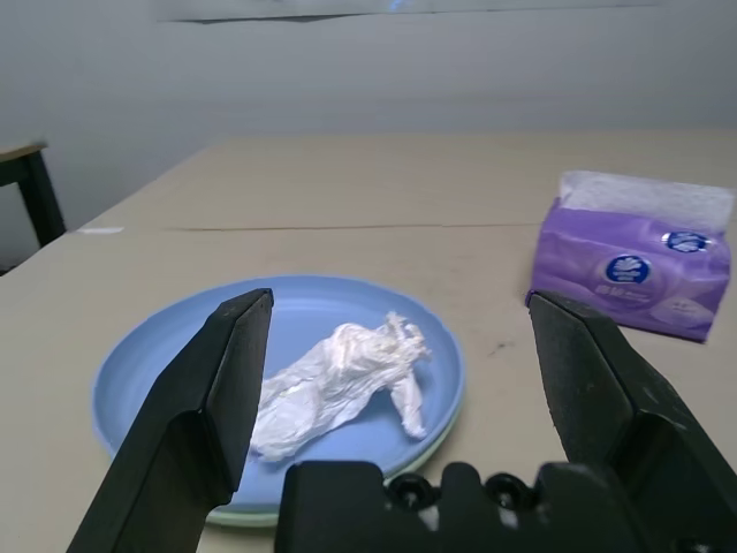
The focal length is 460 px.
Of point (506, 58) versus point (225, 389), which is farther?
point (506, 58)

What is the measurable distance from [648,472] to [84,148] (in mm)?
1816

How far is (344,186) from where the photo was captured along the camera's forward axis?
662mm

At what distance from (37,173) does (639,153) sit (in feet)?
4.289

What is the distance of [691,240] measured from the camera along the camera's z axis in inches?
11.61

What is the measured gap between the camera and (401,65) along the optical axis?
4.588 feet

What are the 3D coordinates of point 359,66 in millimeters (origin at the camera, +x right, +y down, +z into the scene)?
(-26, -663, 1401)

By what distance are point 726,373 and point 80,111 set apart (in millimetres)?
1767

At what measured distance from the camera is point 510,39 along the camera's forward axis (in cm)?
136.2

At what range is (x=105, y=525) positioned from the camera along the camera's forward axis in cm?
6.1

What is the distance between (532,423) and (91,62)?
167.5cm

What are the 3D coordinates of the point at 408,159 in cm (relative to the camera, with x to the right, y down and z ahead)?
(7.1, -21.2, 80.1)

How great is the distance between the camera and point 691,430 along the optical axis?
0.230 ft

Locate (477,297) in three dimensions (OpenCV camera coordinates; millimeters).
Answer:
(88, 15, 364)

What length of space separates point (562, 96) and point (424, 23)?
49.6 cm

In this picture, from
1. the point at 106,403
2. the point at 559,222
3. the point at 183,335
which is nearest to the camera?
the point at 106,403

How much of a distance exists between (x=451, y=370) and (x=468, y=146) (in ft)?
2.414

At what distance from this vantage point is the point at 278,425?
0.684ft

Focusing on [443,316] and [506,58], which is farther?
[506,58]

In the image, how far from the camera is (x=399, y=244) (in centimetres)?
46.2

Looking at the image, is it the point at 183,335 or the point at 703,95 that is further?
the point at 703,95

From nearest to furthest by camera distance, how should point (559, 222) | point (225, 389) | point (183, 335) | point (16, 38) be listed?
1. point (225, 389)
2. point (183, 335)
3. point (559, 222)
4. point (16, 38)

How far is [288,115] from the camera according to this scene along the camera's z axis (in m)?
1.468
